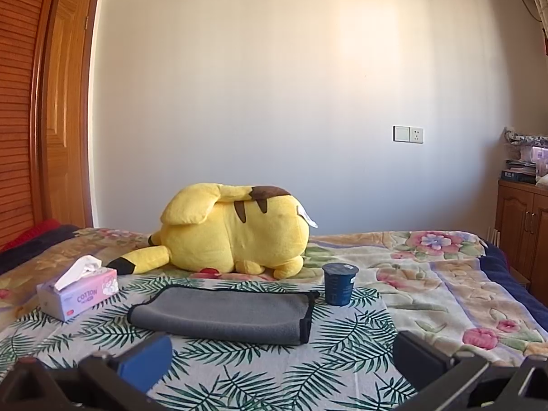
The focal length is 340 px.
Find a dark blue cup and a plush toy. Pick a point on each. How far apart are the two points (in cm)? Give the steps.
Dark blue cup: at (339, 274), depth ≈ 58.5 cm
Plush toy: at (243, 229), depth ≈ 80.1 cm
Gap in the image plane ≈ 21.7 cm
Depth gap = 80.1 - 58.5 = 21.6 cm
Straight-line distance = √(gap in the image plane² + depth gap²) = √(21.7² + 21.6²) = 30.6 cm
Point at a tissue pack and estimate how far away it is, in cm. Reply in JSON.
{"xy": [90, 290], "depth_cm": 54.6}
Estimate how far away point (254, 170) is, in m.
1.760
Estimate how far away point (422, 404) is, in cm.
6.3
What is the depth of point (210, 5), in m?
1.490
